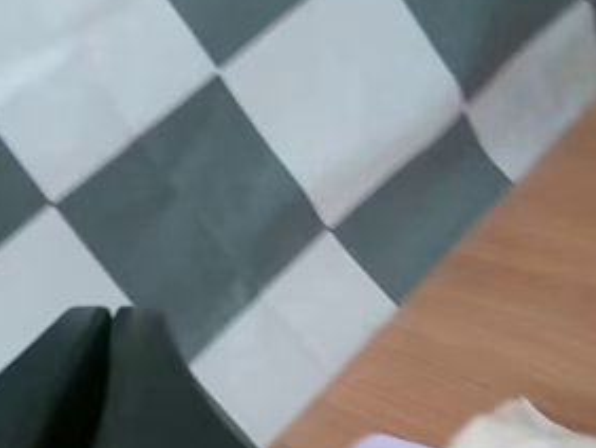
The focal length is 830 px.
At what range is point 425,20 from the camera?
0.663 metres

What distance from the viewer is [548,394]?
0.533 m

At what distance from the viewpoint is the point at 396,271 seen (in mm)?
677

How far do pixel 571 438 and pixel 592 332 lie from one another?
0.494 ft

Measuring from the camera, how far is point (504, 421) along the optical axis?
0.462 m

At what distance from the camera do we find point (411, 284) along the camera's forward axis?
68.1 centimetres

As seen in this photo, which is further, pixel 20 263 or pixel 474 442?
pixel 20 263

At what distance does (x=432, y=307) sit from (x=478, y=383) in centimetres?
9.6

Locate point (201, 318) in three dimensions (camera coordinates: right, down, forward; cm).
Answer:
(-7.2, 6.9, 61.1)

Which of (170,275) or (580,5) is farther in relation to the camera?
(580,5)

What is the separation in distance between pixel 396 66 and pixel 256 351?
0.815 ft

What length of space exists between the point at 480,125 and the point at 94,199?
0.334 m

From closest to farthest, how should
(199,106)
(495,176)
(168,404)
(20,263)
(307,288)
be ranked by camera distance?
1. (168,404)
2. (20,263)
3. (199,106)
4. (307,288)
5. (495,176)

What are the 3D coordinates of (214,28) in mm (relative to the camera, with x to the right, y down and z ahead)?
(-61, -143, 590)

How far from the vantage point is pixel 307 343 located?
64.1 centimetres

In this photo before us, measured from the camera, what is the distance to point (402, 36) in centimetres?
65.7

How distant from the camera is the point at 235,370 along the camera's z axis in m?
0.617

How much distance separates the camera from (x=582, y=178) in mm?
688

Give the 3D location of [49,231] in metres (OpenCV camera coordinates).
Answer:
(-0.172, 0.005, 0.555)

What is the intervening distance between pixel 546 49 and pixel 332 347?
0.321 metres

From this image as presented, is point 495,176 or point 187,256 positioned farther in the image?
point 495,176

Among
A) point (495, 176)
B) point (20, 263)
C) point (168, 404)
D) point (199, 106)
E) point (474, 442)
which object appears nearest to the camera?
point (168, 404)

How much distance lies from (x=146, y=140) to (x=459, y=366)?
269 mm
